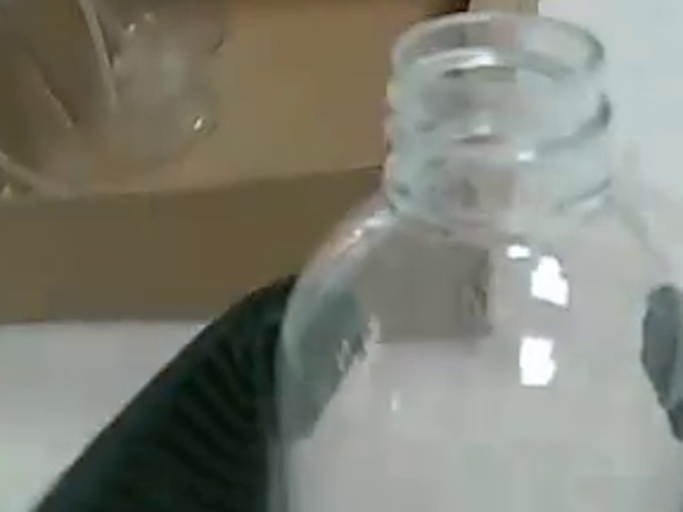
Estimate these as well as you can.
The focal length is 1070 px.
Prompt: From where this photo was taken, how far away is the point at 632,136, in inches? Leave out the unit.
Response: 11.0

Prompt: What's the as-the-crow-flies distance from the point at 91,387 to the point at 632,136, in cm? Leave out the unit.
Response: 15.0

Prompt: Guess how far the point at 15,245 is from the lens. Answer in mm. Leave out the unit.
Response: 267

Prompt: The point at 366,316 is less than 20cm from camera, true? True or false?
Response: True

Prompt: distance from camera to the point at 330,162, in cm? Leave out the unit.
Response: 30.6

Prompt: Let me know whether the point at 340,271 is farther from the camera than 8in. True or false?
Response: False

